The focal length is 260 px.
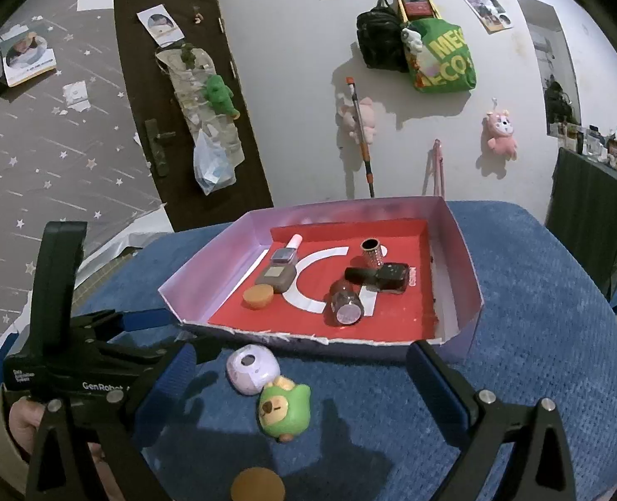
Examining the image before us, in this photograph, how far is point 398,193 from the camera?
1.372 metres

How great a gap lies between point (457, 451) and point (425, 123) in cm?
136.9

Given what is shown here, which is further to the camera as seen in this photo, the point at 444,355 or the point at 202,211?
the point at 202,211

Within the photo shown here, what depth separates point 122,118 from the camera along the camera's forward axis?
2.130ft

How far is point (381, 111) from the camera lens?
3.809 ft

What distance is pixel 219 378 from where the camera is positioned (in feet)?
0.717

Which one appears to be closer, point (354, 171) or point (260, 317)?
point (260, 317)

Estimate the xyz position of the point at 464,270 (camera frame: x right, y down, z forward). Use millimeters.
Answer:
(143, 16, 204)

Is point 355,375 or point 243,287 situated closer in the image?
point 355,375

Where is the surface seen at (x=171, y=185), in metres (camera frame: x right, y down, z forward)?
(-0.573, -0.286, 0.947)

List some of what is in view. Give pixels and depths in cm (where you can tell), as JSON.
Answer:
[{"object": "red floor", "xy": [421, 313], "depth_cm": 23.5}, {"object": "green toy", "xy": [285, 410], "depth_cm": 15.1}, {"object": "lilac compact", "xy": [252, 369], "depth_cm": 19.8}, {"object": "orange puck", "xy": [259, 296], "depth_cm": 29.8}, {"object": "orange disc", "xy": [259, 491]}, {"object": "dark door", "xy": [183, 105], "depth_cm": 93.9}]

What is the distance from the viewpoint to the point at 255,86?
51.12 inches

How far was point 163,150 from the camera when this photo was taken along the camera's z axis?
0.894 meters

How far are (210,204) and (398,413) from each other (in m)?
1.205

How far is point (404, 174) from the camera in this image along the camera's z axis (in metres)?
1.301

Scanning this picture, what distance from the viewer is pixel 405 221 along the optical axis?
1.146ft

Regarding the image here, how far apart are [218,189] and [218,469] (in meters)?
1.157

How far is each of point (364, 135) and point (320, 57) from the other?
51.9cm
